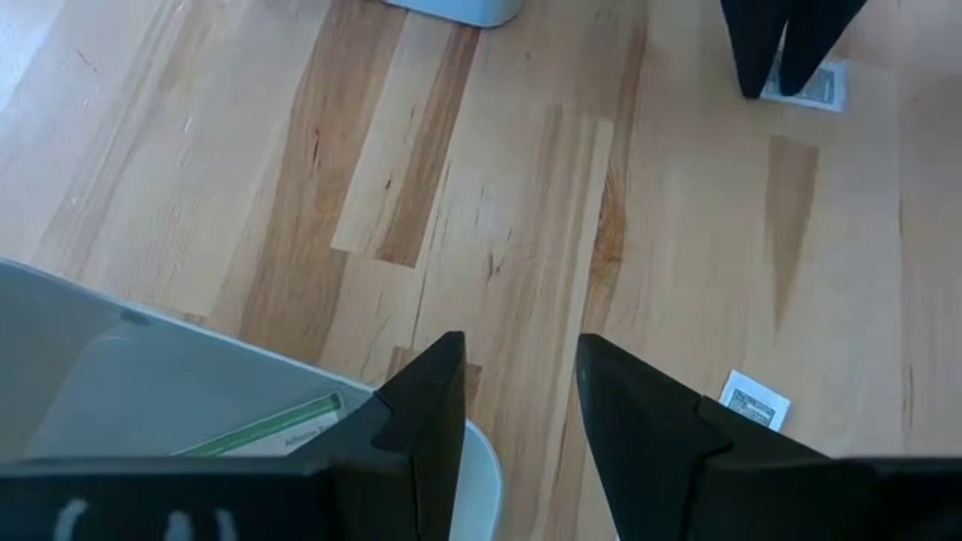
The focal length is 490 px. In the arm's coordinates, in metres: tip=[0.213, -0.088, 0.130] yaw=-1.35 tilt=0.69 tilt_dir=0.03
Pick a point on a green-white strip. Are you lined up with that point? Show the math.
Green-white strip: pixel (325, 404)
Going straight down, the gripper lands at: (464, 401)
Gap right in the image ≈ -0.063 m
Gap up in the image ≈ -0.002 m
Image right, in the arm's axes = (cos(yaw), sin(yaw)) = (cos(-1.35), sin(-1.35)) = (0.219, -0.976)
Image up, in the arm's axes = (-sin(yaw), cos(yaw)) = (0.976, 0.219)
Move = gap right × image right + gap up × image up = -0.063 × (0.219, -0.976) + (-0.002) × (0.976, 0.219) = (-0.016, 0.061) m
New position = tip + move = (0.213, -0.088) + (-0.016, 0.061) = (0.197, -0.027) m
Distance to move = √((-0.016)² + 0.061²) = 0.063 m
Lined up (within 0.02 m)? 0.063 ≥ 0.02, so no
